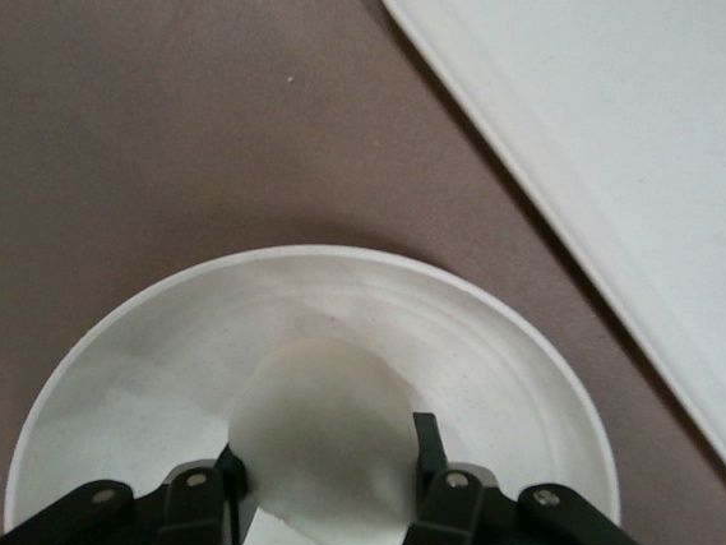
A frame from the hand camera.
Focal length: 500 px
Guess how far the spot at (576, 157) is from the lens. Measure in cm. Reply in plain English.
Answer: In camera coordinates, the spot at (576, 157) has a depth of 16.1 cm.
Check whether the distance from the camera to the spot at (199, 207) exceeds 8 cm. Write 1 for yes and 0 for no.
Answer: 1
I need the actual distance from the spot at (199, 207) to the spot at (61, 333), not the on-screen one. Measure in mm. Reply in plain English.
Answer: In the real scene, the spot at (199, 207) and the spot at (61, 333) are separated by 66 mm, point to point.
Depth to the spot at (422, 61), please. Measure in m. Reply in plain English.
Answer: From the lens, the spot at (422, 61) is about 0.157 m away.
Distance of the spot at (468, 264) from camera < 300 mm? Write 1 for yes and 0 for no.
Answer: 1
